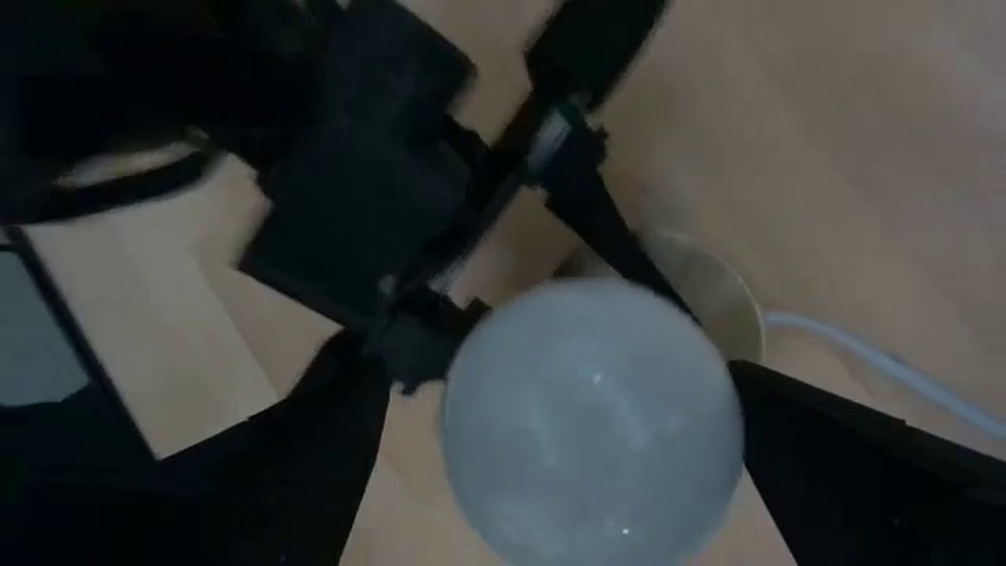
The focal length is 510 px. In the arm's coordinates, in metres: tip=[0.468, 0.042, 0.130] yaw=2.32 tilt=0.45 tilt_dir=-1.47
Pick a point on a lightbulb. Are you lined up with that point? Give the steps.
Lightbulb: at (594, 434)
Where the gripper would land: (634, 300)
Gap right in the picture ≈ 0.012 m (measured in the arm's xy plane; from this camera angle, the point appears left of the landing spot)
Gap up in the picture ≈ -0.006 m
Picture right, in the arm's axes = (cos(yaw), sin(yaw)) = (cos(2.32), sin(2.32)) = (-0.681, 0.732)
Picture up, in the arm's axes = (-sin(yaw), cos(yaw)) = (-0.732, -0.681)
Move = gap right * picture right + gap up * picture up = 0.012 * (-0.681, 0.732) + (-0.006) * (-0.732, -0.681) = (-0.004, 0.013) m
Target = tip + move = (0.468, 0.042) + (-0.004, 0.013) = (0.464, 0.055) m
Length of the move = sqrt((-0.004)^2 + 0.013^2) = 0.014 m
Lined up (within 0.02 m)? 0.014 < 0.02, so yes
